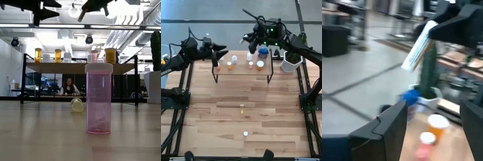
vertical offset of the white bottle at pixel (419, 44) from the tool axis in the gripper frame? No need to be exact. 4 cm up.
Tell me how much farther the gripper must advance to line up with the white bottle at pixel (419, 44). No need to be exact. Approx. 9 cm.
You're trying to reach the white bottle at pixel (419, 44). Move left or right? Left.
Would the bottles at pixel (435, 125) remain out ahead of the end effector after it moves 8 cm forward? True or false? True.
